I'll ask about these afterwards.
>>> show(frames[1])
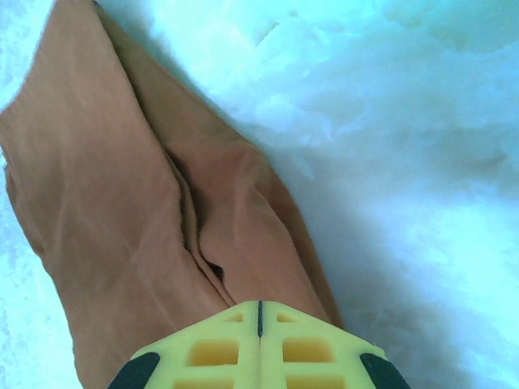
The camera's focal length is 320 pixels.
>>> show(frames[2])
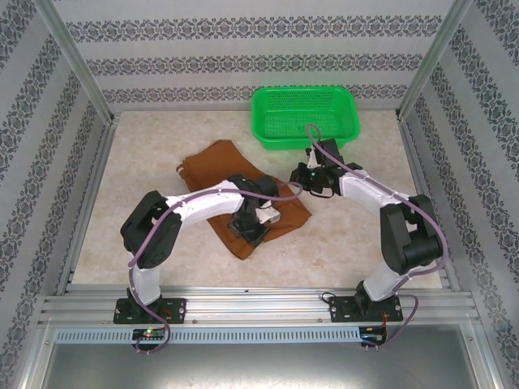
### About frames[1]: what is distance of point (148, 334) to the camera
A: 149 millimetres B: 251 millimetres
B

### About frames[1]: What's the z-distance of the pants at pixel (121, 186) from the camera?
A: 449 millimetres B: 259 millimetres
B

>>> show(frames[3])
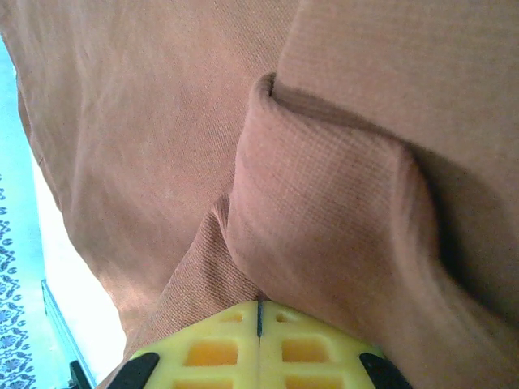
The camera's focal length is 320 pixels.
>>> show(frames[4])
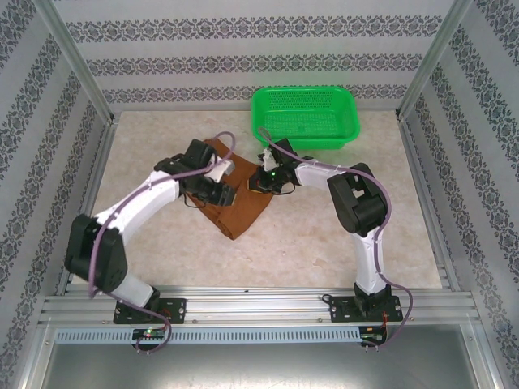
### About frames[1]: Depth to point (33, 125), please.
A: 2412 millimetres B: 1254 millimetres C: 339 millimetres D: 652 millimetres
C

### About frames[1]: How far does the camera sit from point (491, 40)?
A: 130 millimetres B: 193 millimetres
A

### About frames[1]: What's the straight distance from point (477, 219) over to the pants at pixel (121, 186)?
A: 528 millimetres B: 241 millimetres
B

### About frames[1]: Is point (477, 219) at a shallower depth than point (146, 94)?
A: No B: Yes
B

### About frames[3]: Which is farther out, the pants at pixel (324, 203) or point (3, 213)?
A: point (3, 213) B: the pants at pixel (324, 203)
A

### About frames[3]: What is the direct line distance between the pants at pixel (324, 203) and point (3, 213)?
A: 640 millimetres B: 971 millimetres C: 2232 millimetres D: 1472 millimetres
A

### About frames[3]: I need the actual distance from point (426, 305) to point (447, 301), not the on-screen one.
4 millimetres.

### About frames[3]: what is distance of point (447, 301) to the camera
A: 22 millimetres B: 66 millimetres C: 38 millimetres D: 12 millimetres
B

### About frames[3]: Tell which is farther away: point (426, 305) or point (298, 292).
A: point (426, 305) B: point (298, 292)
B

